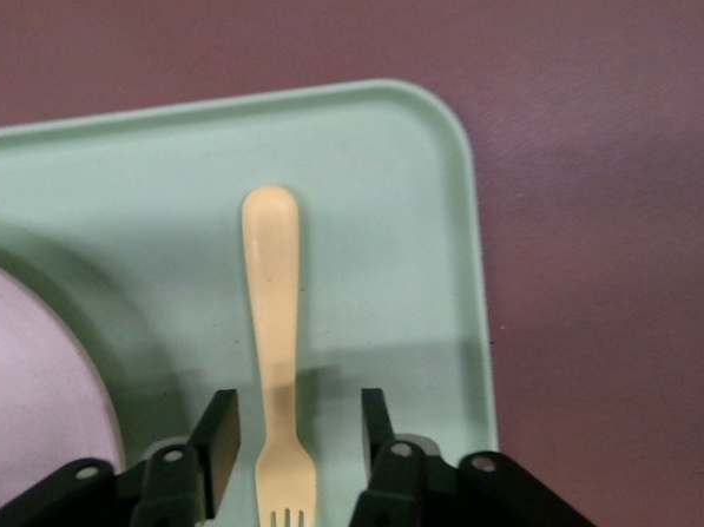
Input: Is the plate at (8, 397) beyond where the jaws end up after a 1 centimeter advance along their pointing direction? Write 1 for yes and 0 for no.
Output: 1
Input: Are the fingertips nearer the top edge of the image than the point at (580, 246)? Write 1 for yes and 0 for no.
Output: 0.
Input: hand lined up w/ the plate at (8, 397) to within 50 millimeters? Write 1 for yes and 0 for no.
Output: 0
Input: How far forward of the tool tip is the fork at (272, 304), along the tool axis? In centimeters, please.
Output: 1.5 centimeters from the fingertips.
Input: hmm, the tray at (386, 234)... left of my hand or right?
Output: The tray at (386, 234)? right.
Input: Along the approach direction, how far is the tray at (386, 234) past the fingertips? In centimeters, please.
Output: About 2.3 centimeters, forward only.
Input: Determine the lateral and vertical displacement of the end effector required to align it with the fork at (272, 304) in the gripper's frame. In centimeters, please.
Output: It's 1.1 centimeters left and 3.6 centimeters up.
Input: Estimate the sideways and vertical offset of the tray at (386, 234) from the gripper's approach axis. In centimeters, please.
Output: You'd move 3.3 centimeters right and 6.2 centimeters up.
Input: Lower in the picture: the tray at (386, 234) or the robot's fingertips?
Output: In the picture, the robot's fingertips appear lower than the tray at (386, 234).
